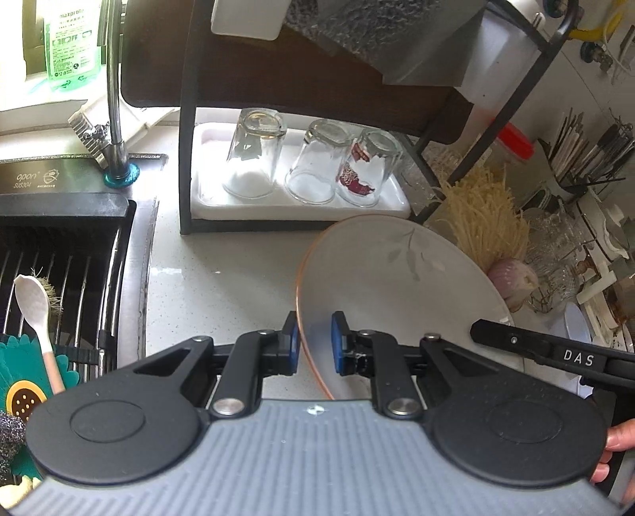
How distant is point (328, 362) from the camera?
0.477 ft

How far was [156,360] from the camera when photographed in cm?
7.6

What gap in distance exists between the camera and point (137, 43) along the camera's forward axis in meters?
0.180

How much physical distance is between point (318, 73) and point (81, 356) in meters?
0.379

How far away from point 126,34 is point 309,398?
14.15 inches

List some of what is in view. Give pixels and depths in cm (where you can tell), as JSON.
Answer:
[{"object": "rack", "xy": [187, 159], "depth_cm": 19.5}, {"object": "spoon", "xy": [36, 302]}, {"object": "plate", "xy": [397, 286], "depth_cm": 21.2}]

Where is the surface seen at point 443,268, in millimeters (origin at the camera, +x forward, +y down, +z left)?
(221, 15, -100)

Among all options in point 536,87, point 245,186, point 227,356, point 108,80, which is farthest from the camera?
point 536,87

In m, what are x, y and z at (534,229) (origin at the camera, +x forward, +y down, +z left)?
(0.384, -0.032, -0.350)

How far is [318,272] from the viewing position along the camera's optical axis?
0.172 m

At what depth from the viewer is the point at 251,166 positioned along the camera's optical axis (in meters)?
0.297

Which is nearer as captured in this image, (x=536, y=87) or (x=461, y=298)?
(x=461, y=298)

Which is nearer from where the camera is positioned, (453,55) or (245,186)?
(453,55)

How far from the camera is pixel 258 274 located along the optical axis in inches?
10.76

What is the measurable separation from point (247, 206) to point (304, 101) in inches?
4.79

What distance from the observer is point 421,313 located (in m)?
0.209

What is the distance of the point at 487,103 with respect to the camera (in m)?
0.230

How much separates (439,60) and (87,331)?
43.3 cm
